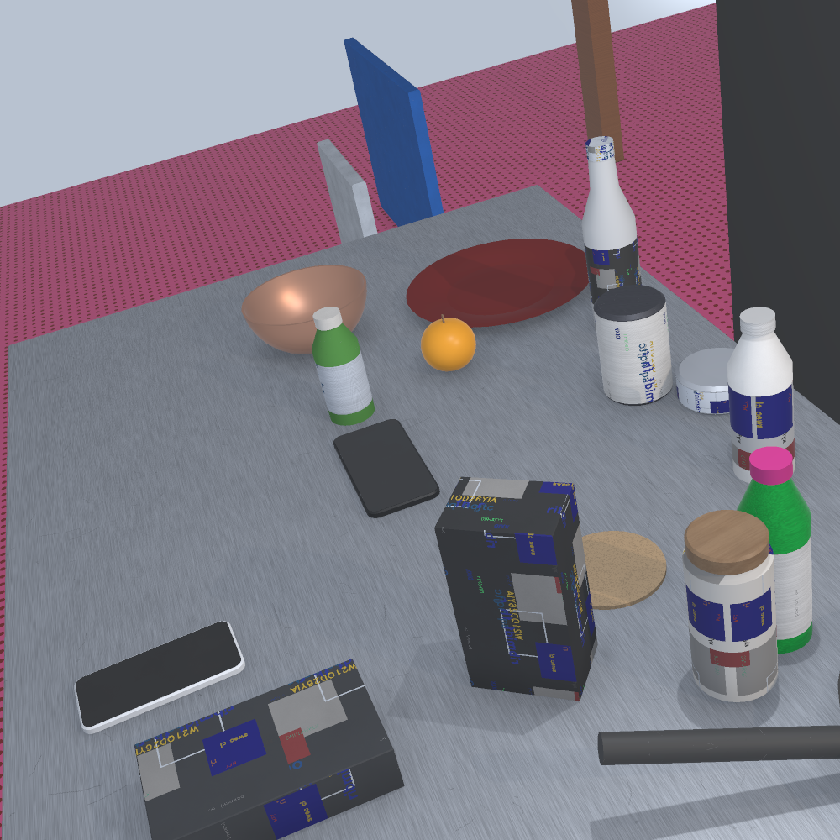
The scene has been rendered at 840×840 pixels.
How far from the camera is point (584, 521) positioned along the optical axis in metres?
1.09

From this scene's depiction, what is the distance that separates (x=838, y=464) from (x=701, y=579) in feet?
1.12

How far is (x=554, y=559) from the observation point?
0.83 m

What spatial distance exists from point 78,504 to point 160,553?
0.16 m

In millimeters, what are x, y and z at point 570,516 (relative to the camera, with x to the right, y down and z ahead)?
(112, 71, 862)

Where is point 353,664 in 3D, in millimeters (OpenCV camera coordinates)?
(-53, 196, 930)

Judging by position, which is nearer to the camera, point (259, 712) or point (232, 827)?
point (232, 827)

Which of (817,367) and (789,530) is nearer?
(789,530)

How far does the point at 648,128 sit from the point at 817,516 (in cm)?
376.1

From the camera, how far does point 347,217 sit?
3117mm

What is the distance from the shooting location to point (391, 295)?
1.57m

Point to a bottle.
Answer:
[608,225]

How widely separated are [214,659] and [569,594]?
0.34 m

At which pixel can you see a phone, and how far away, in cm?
[385, 468], 121.5 cm

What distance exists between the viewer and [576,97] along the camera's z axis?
503.4 cm

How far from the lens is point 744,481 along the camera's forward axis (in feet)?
3.60

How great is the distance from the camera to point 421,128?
3.46 m

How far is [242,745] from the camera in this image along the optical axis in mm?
880

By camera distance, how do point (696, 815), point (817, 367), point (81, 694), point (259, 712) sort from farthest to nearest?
point (817, 367), point (81, 694), point (259, 712), point (696, 815)
